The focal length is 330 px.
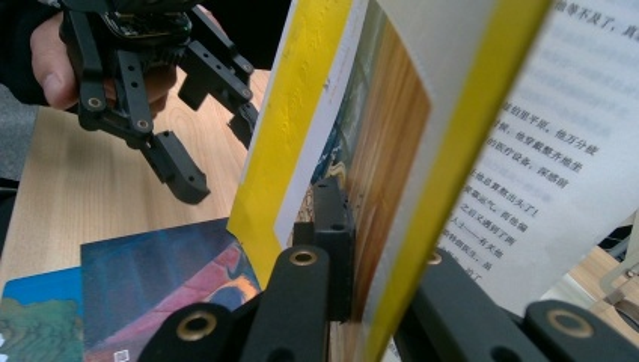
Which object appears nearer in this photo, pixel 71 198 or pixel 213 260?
pixel 213 260

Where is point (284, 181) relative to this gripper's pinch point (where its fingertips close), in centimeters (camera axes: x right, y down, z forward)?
(-2.6, -0.6, 4.7)

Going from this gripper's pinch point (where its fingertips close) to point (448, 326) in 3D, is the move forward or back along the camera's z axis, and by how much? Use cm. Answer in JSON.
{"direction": "back", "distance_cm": 6.2}

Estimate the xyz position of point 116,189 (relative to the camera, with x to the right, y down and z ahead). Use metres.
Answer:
(-0.170, 0.007, 0.273)

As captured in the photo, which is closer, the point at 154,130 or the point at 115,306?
the point at 115,306

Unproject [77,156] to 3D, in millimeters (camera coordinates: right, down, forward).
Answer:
(-215, -22, 290)

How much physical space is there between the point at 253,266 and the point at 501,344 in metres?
0.16

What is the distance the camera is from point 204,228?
20.8cm

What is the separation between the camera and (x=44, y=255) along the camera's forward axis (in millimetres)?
213

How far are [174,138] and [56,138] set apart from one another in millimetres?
213

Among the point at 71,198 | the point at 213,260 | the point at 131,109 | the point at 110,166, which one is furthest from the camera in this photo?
the point at 110,166

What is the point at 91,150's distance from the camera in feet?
0.99

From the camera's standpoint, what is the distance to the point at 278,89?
16.1cm

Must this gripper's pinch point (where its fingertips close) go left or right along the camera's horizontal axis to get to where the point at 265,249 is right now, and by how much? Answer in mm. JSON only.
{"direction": "left", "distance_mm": 38}

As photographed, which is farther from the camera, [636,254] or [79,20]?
[636,254]

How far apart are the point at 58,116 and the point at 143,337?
0.28 metres

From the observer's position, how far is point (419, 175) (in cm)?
5.3

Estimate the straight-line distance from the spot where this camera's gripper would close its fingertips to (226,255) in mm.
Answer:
112

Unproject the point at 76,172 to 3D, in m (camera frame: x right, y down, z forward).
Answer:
(-0.205, -0.007, 0.275)

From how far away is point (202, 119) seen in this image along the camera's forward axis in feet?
1.28

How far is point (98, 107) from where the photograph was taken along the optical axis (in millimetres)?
155

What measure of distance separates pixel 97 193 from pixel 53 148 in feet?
0.24

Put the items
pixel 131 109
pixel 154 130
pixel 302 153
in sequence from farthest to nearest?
pixel 154 130, pixel 131 109, pixel 302 153

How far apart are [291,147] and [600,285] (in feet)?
1.25

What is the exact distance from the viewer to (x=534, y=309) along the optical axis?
0.180 ft

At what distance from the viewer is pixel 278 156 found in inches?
6.41

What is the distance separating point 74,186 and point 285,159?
212 millimetres
